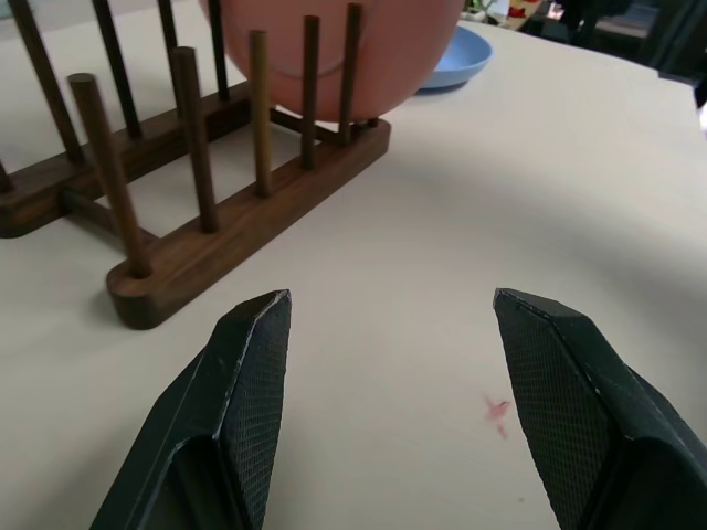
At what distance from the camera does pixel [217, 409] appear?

6.1 centimetres.

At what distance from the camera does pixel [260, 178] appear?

21.5 centimetres.

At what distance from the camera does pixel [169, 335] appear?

17.6 centimetres.

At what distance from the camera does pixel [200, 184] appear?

18.1 centimetres.

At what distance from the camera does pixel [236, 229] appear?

20.3 centimetres.

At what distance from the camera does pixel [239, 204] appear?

21.5 centimetres.

